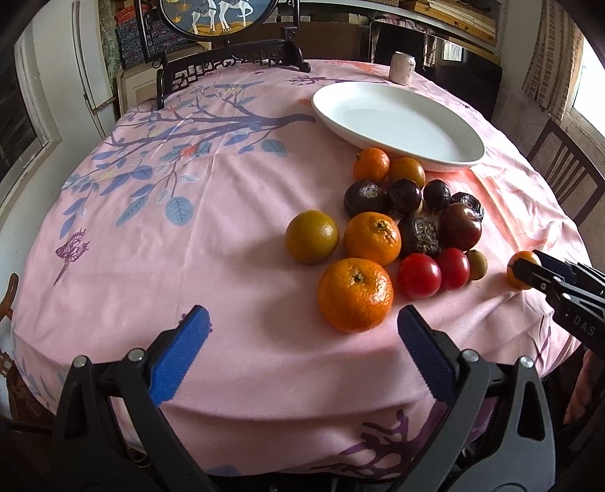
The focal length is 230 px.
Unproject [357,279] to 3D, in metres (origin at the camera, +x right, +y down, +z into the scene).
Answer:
(0.030, 0.021, 0.123)

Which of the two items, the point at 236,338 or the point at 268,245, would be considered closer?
the point at 236,338

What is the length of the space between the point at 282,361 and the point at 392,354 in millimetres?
66

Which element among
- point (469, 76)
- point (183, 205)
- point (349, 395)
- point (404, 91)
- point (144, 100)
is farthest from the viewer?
point (469, 76)

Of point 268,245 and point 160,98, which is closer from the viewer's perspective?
point 268,245

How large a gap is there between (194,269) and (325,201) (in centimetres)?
12.2

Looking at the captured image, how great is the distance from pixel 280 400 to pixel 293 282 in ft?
0.25

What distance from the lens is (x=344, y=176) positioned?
0.22m

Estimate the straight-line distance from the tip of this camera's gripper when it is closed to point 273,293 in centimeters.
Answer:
2.7

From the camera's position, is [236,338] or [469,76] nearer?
[236,338]

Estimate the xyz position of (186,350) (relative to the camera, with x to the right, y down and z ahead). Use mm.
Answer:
(-49, 47, 83)

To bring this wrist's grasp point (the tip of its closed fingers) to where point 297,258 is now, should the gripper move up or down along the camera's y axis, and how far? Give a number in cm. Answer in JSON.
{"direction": "up", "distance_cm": 2.3}

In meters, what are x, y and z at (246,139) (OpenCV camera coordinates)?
(-0.069, -0.124, 0.264)

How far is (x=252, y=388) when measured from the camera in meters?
0.11

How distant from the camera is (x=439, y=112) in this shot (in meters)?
0.31

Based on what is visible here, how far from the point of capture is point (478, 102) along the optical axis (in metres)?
1.01

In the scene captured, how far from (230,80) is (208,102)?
0.453 feet

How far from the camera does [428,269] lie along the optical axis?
0.13 m

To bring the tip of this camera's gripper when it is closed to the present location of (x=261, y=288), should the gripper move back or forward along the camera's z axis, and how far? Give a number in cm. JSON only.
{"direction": "forward", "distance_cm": 2.1}

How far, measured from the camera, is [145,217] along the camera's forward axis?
0.619 feet

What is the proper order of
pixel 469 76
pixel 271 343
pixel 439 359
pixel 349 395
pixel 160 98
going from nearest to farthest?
pixel 439 359 → pixel 349 395 → pixel 271 343 → pixel 160 98 → pixel 469 76

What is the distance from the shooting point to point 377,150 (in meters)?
0.20

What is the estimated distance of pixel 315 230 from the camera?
0.15 metres

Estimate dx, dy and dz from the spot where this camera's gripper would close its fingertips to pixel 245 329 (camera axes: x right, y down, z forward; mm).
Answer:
(-35, 20, 3)

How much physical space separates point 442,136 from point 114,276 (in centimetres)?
44.4

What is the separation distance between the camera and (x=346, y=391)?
0.358 feet

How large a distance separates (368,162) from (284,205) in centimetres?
8.4
